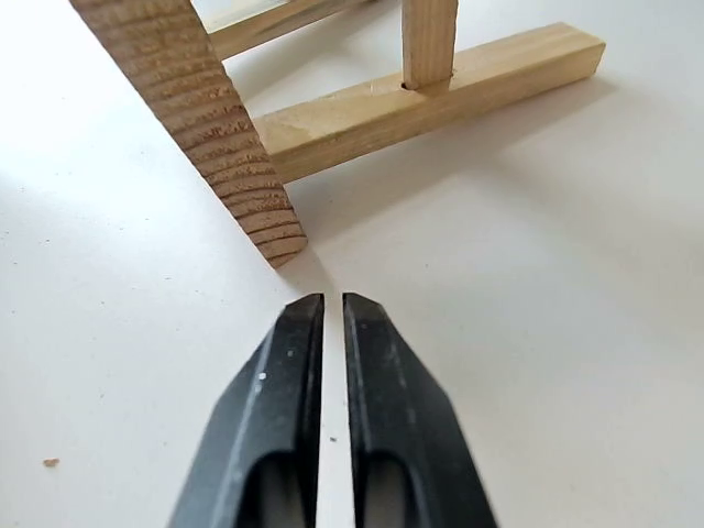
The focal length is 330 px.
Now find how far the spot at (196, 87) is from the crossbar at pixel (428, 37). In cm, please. I'd say 11.7 centimetres.
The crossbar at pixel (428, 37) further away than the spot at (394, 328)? Yes
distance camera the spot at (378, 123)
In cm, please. Somewhere near 16.8 centimetres.
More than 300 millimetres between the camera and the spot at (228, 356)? No
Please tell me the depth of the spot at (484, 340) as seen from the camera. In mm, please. That's 134 millimetres.
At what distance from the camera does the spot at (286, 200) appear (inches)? That's 5.6 inches.
